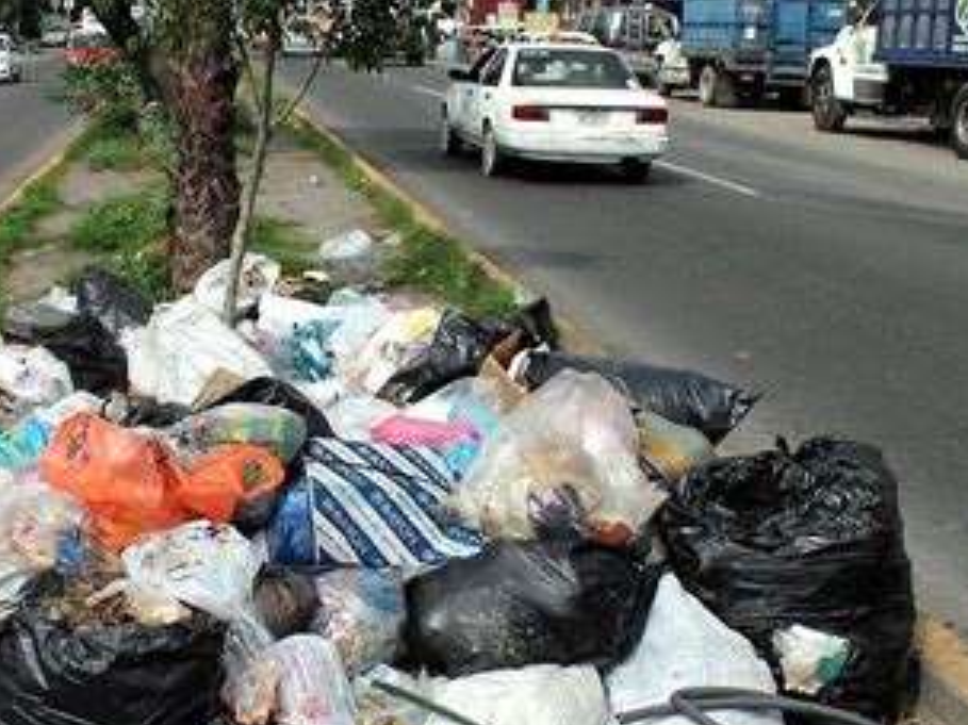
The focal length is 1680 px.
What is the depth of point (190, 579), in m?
3.812
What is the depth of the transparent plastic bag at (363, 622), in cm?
413.3
